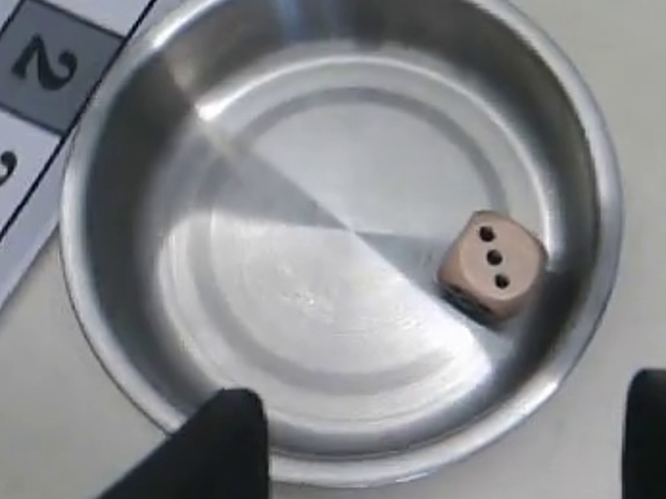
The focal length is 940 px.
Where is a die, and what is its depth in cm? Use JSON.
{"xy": [492, 271], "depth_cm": 31.1}
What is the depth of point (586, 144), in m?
0.311
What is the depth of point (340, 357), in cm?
33.0
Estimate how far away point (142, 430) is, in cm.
32.2
